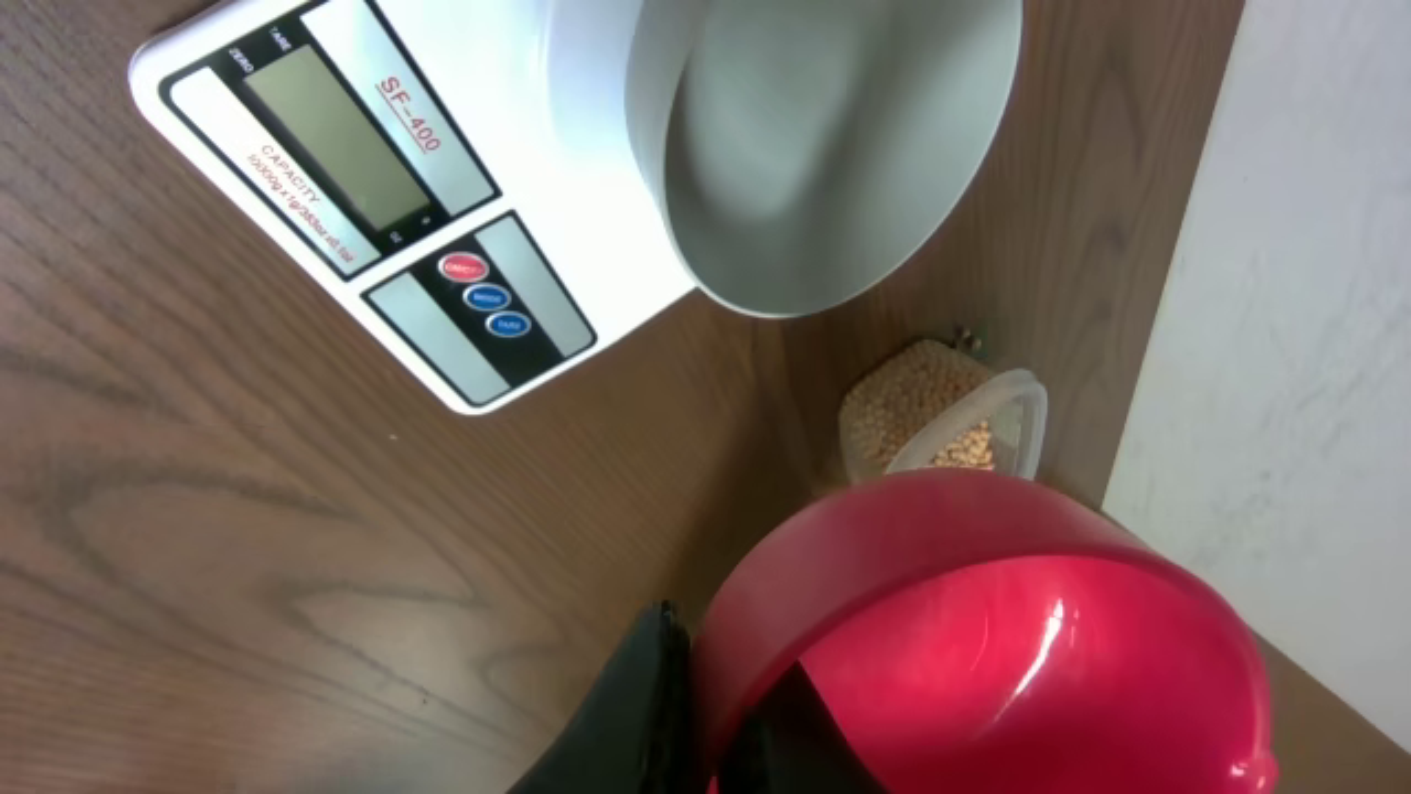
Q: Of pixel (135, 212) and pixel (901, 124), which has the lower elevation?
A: pixel (135, 212)
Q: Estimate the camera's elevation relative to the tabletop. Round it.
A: 23cm
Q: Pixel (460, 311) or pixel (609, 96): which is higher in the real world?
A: pixel (609, 96)
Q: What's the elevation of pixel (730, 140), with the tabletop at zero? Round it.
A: 4cm
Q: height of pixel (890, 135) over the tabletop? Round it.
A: 6cm
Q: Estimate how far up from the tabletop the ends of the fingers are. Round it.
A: 19cm
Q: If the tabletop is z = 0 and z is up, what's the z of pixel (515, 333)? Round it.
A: 2cm
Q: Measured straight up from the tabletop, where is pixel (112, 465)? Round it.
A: 0cm
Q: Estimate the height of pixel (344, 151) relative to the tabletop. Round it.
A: 2cm
